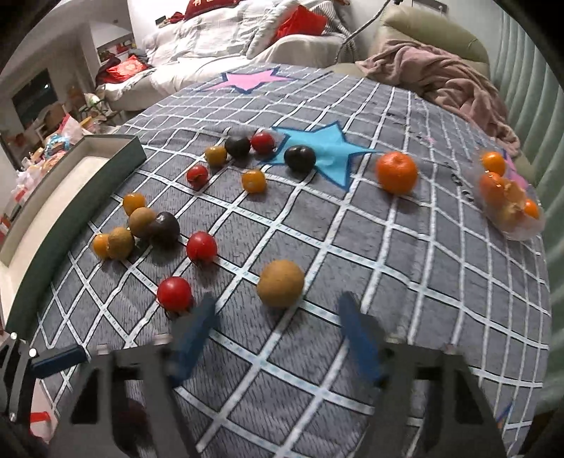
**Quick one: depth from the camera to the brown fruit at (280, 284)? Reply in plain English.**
It's about 4.4 inches away.

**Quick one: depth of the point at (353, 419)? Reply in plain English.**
It's about 3.3 inches away.

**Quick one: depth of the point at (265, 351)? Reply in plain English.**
It's about 4.4 inches away.

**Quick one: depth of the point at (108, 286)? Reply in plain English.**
It's about 5.2 inches away.

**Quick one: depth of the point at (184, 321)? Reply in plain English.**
It's about 3.5 inches away.

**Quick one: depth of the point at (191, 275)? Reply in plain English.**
It's about 5.4 inches away.

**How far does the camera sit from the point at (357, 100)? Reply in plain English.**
Depth: 11.6 inches.

